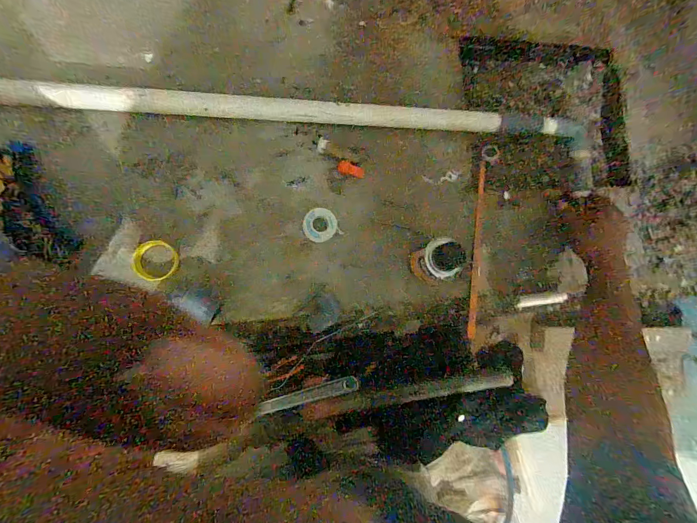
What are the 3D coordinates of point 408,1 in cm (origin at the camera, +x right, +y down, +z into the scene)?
(11.2, -48.9, 61.7)

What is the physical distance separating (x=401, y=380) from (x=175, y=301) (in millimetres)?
373

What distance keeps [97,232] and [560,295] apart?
2.570ft

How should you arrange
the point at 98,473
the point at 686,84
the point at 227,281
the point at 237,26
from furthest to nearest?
1. the point at 686,84
2. the point at 237,26
3. the point at 227,281
4. the point at 98,473

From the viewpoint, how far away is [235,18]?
0.565 metres

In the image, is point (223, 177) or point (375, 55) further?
point (375, 55)

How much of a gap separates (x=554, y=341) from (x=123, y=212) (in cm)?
78.8

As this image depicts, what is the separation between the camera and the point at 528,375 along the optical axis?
2.255ft

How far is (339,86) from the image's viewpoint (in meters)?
0.594

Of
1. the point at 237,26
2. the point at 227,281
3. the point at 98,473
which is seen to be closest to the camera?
the point at 98,473

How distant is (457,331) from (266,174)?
1.384ft

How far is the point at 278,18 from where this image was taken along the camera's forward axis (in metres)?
0.575

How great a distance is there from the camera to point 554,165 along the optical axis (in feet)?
2.080

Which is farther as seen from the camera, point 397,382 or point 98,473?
point 397,382

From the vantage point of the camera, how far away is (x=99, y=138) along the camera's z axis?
0.499 metres

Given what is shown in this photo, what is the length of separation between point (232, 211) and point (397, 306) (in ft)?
1.038

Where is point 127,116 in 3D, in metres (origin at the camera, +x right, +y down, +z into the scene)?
(-0.334, -0.219, 0.498)

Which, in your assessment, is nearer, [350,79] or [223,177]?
[223,177]

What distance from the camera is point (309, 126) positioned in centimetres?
54.6

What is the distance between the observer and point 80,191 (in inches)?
18.79

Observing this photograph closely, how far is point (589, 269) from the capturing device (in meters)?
0.573

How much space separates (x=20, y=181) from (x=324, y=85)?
46.2 cm

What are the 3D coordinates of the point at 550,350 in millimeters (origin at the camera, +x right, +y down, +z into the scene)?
(397, 174, 647)
